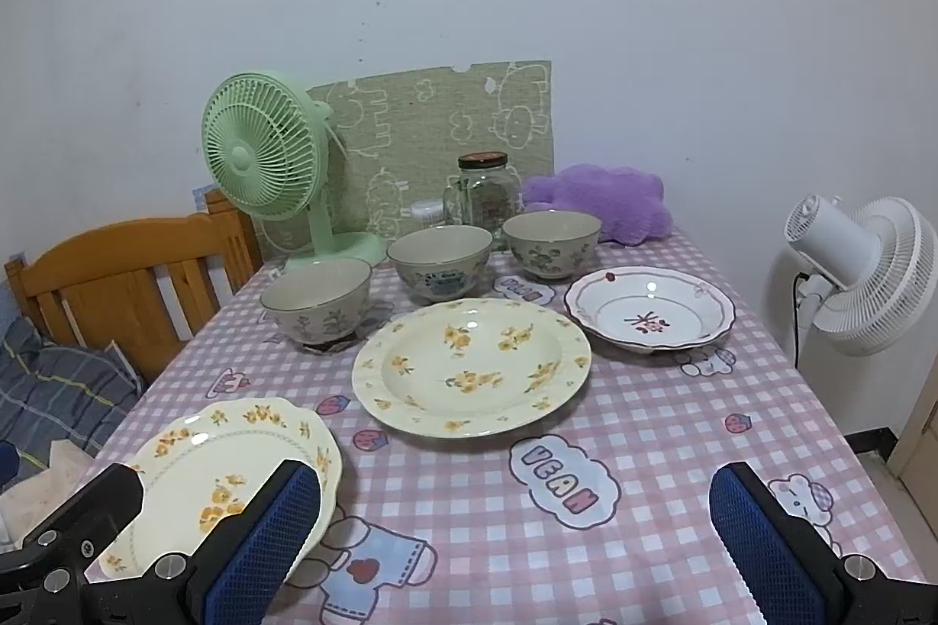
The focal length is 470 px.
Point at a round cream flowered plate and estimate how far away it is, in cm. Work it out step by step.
Position in the image: (472, 366)
Endpoints: (352, 386), (590, 349)
Apparent span = √((590 − 352)² + (386 − 349)²) = 241 px
Real span ≈ 20.4 cm
Distance from the camera = focal length × real span ÷ apparent span = 470 × 20.4 ÷ 241 = 39.8 cm
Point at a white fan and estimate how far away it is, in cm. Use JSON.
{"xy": [862, 275], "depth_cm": 59.7}
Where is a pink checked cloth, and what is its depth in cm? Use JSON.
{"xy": [671, 420], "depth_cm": 36.3}
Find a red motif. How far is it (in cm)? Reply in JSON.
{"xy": [652, 325], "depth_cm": 48.0}
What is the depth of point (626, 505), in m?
0.29
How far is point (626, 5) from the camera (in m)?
0.59
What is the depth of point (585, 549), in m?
0.27
